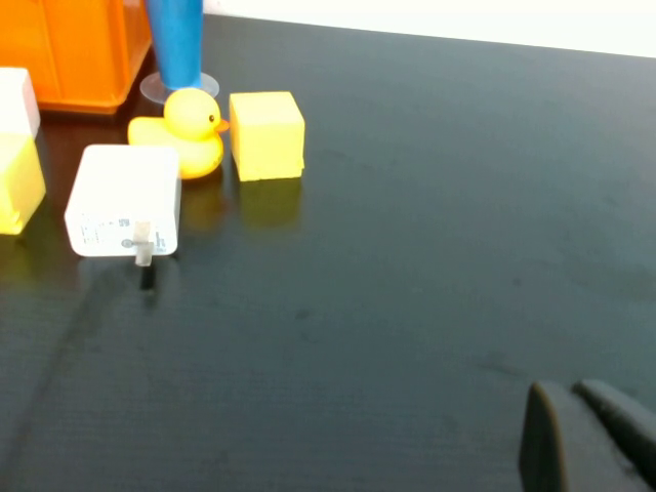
### depth from camera for the surface at (x=624, y=98)
Use centimetres.
52.1 cm

### depth from camera for the surface at (x=599, y=186)
Use centimetres.
41.6 cm

### depth from camera for the surface at (x=109, y=85)
Use centimetres.
39.7 cm

### depth from camera for the surface at (x=140, y=449)
Use centimetres.
24.0 cm

### depth from camera for the surface at (x=205, y=246)
Use centimetres.
32.6 cm

### depth from camera for the surface at (x=313, y=126)
Use centimetres.
43.1 cm

